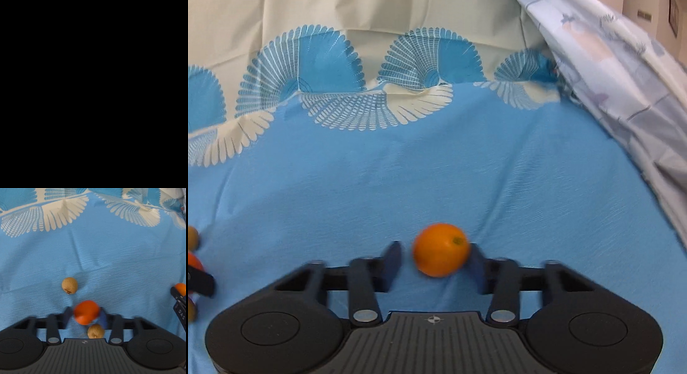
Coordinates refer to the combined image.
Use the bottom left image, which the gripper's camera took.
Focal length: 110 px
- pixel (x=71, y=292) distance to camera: 15.6 cm
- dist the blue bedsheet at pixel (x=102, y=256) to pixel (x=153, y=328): 15.0 cm
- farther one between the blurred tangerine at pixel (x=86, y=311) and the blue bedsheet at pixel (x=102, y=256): The blue bedsheet
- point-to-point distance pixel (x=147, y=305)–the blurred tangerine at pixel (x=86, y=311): 11.8 cm
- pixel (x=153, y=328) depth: 7.0 cm
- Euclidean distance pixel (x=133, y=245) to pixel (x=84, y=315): 17.8 cm
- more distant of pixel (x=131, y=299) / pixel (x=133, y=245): Pixel (x=133, y=245)
